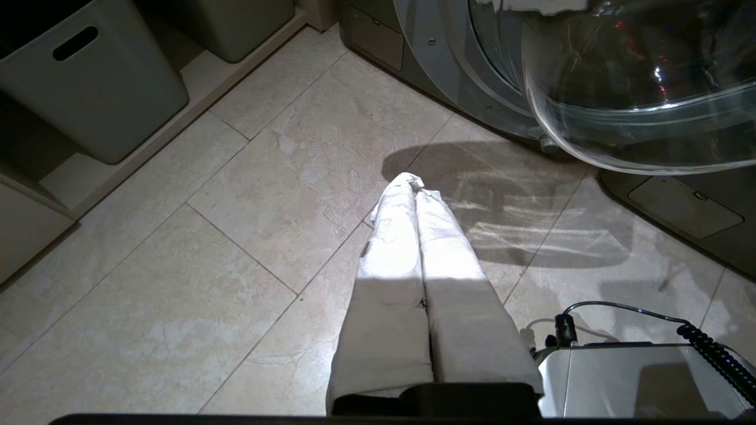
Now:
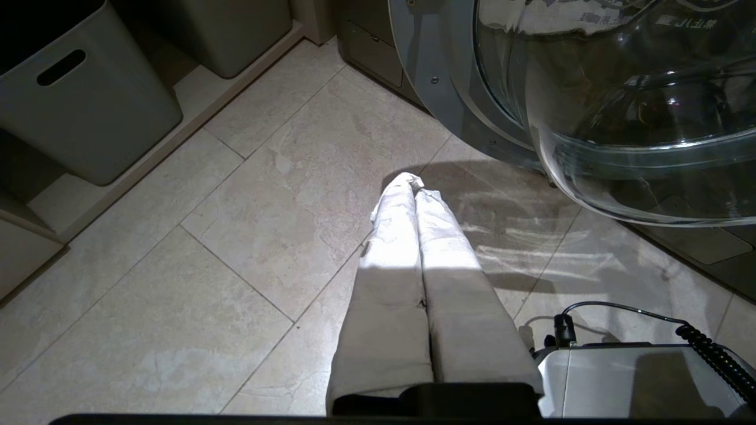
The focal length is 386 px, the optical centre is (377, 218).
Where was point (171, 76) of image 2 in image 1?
[178, 60]
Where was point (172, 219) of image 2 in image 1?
[179, 197]
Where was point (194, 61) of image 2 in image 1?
[199, 46]
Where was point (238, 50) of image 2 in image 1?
[243, 34]
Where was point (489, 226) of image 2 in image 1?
[487, 204]
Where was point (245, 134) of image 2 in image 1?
[250, 117]
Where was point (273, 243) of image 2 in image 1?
[277, 220]
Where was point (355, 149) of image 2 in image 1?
[357, 130]
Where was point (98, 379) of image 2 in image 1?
[108, 348]
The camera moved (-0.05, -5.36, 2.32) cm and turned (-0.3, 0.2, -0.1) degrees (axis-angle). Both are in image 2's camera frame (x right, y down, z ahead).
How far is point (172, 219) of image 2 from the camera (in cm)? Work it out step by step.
Match in image 1: (179, 197)
Lens distortion: small
Corrected for the turn = (179, 197) rotated by (0.3, -0.2, 0.1) degrees = (177, 195)
Shift in y = 195 - 219 = -24 px
Pixels from centre = 195 - 218 = -23 px
Depth = (focal length · move down - pixels from centre · move ahead) / shift = (386 · (-5.36) - (-23) · 2.32) / (-24) = (-2068.96 - (-53.36)) / (-24) = -2015.6 / (-24) = 84.0 cm
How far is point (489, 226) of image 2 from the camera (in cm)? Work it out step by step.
Match in image 1: (487, 204)
Lens distortion: small
Corrected for the turn = (487, 204) rotated by (0.3, -0.2, 0.1) degrees = (486, 202)
Shift in y = 202 - 226 = -24 px
Pixels from centre = 202 - 218 = -16 px
Depth = (focal length · move down - pixels from centre · move ahead) / shift = (386 · (-5.36) - (-16) · 2.32) / (-24) = (-2068.96 - (-37.12)) / (-24) = -2031.84 / (-24) = 84.7 cm
